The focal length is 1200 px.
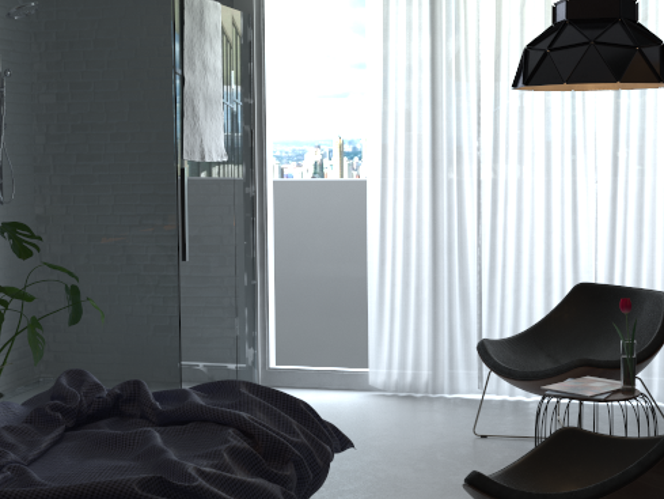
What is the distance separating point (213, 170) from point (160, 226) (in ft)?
1.89

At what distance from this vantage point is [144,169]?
5646 millimetres

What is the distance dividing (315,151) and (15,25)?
182cm

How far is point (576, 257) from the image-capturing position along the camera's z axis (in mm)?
6274

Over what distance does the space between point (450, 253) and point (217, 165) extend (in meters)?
1.34

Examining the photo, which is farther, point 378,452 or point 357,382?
point 357,382

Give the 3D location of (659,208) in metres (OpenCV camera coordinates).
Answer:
(1.69, -0.21, 6.22)

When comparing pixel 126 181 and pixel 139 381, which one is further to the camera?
pixel 126 181

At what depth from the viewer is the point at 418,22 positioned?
6.39 metres

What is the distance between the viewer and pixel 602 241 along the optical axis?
20.6 feet

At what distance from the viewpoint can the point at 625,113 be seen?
6.21 meters

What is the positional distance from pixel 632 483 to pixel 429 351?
356cm

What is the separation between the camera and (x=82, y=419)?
3.62 meters

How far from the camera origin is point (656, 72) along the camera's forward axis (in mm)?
4189

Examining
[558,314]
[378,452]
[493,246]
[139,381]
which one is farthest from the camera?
[493,246]

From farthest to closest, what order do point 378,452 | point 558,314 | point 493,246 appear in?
point 493,246
point 558,314
point 378,452

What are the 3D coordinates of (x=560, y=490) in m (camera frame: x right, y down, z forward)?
(0.69, 0.73, 3.65)

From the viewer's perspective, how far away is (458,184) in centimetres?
638

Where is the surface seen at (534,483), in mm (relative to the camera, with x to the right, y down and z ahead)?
(614, 709, 3657)

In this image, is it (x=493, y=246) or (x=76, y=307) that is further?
(x=493, y=246)

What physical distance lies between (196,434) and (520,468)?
3.38ft

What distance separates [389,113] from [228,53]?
920 mm

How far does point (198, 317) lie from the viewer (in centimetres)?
592
